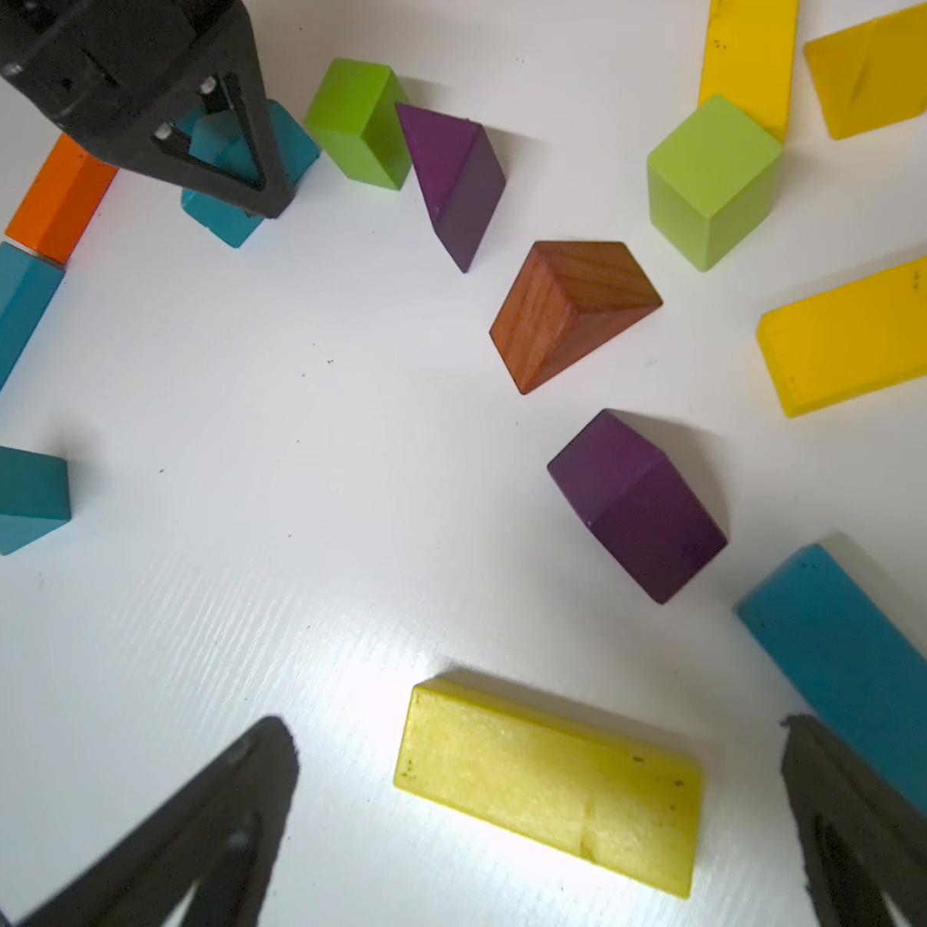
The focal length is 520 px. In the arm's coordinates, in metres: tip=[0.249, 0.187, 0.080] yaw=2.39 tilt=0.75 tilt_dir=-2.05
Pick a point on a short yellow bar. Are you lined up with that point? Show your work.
Short yellow bar: at (549, 790)
Spot straight below the gripper: (587, 685)
Gap right in the image ≈ -0.010 m
Gap up in the image ≈ -0.024 m
Image right, in the arm's axes = (cos(yaw), sin(yaw)) = (cos(2.39), sin(2.39)) = (-0.731, 0.683)
Image up, in the arm's axes = (-sin(yaw), cos(yaw)) = (-0.683, -0.731)
Move = gap right · image right + gap up · image up = -0.010 · (-0.731, 0.683) + (-0.024) · (-0.683, -0.731) = (0.024, 0.011) m
Goal = tip + move = (0.249, 0.187) + (0.024, 0.011) = (0.273, 0.198) m
Length of the move = √(0.024² + 0.011²) = 0.026 m
Lined up (within 0.02 m)? 0.026 ≥ 0.02, so no
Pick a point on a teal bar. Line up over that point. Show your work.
Teal bar: at (921, 721)
Spot straight below the gripper: (587, 685)
Gap right in the image ≈ 0.087 m
Gap up in the image ≈ -0.002 m
Image right, in the arm's axes = (cos(yaw), sin(yaw)) = (cos(2.39), sin(2.39)) = (-0.731, 0.683)
Image up, in the arm's axes = (-sin(yaw), cos(yaw)) = (-0.683, -0.731)
Move = gap right · image right + gap up · image up = 0.087 · (-0.731, 0.683) + (-0.002) · (-0.683, -0.731) = (-0.062, 0.061) m
Goal = tip + move = (0.249, 0.187) + (-0.062, 0.061) = (0.187, 0.248) m
Length of the move = √((-0.062)² + 0.061²) = 0.087 m
Already lined up (within 0.02 m)? 0.087 ≥ 0.02, so no
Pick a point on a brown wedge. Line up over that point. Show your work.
Brown wedge: at (571, 314)
Spot straight below the gripper: (587, 685)
Gap right in the image ≈ 0.001 m
Gap up in the image ≈ 0.106 m
Image right, in the arm's axes = (cos(yaw), sin(yaw)) = (cos(2.39), sin(2.39)) = (-0.731, 0.683)
Image up, in the arm's axes = (-sin(yaw), cos(yaw)) = (-0.683, -0.731)
Move = gap right · image right + gap up · image up = 0.001 · (-0.731, 0.683) + 0.106 · (-0.683, -0.731) = (-0.073, -0.077) m
Goal = tip + move = (0.249, 0.187) + (-0.073, -0.077) = (0.176, 0.110) m
Length of the move = √((-0.073)² + (-0.077)²) = 0.106 m
Already lined up (within 0.02 m)? 0.106 ≥ 0.02, so no
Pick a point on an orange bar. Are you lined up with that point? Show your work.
Orange bar: at (61, 202)
Spot straight below the gripper: (587, 685)
Gap right in the image ≈ -0.259 m
Gap up in the image ≈ 0.201 m
Image right, in the arm's axes = (cos(yaw), sin(yaw)) = (cos(2.39), sin(2.39)) = (-0.731, 0.683)
Image up, in the arm's axes = (-sin(yaw), cos(yaw)) = (-0.683, -0.731)
Move = gap right · image right + gap up · image up = -0.259 · (-0.731, 0.683) + 0.201 · (-0.683, -0.731) = (0.052, -0.324) m
Goal = tip + move = (0.249, 0.187) + (0.052, -0.324) = (0.301, -0.137) m
Length of the move = √(0.052² + (-0.324)²) = 0.328 m
Lined up (within 0.02 m)? 0.328 ≥ 0.02, so no
